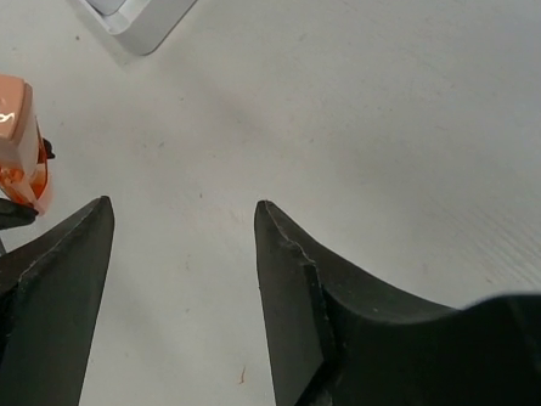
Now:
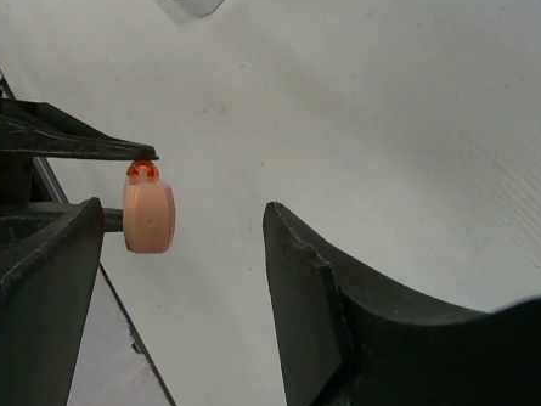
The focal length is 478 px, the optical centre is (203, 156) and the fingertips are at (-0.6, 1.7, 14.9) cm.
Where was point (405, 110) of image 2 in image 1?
[340, 128]
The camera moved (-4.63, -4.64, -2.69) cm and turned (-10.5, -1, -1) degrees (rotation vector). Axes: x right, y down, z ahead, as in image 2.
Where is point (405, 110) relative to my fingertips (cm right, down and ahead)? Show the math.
Match in image 1: (340, 128)
Lens distortion: small
Corrected for the turn = (340, 128) rotated by (10.5, 1, 1) degrees = (354, 40)
Parallax in y = 40 - 110 = -70 px
Pixels from centre = 40 - 156 = -116 px
Depth = (focal length · move down - pixels from centre · move ahead) / parallax = (478 · (-4.64) - (-116) · (-2.69)) / (-70) = (-2217.92 - 312.04) / (-70) = -2529.96 / (-70) = 36.1 cm
Right of the camera ≈ 15.4 cm
Down from the camera ≈ -3.6 cm
Offset = (right, down, depth) - fingertips = (15.4, -3.6, 36.1) - (-0.6, 1.7, 14.9) = (16.0, -5.3, 21.2) cm
If I closed now, would that point be between the fingertips? no
